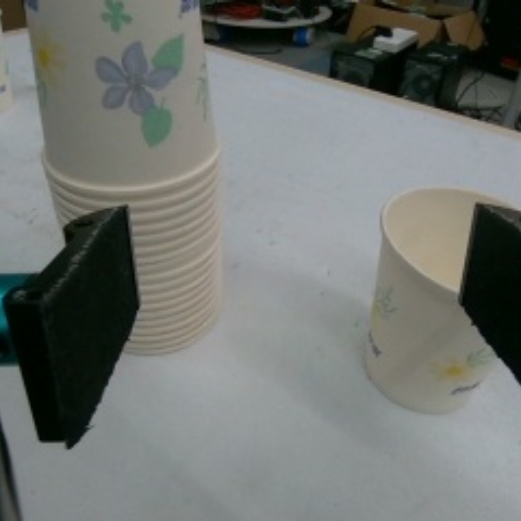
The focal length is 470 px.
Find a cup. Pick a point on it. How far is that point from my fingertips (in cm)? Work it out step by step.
Where the fingertips would meet: at (299, 287), depth ≈ 11.2 cm
Cup: at (430, 359), depth ≈ 18.4 cm
Forward = object depth - fingertip depth = 18.4 - 11.2 = 7.2 cm
Right of the fingertips ≈ 5.7 cm
Down from the fingertips ≈ 3.2 cm
Straight-line distance = √(forward² + right² + down²) = √(7.2² + 5.7² + 3.2²) = 9.7 cm
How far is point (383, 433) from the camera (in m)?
0.203
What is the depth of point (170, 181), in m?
0.173
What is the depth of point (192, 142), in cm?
17.3
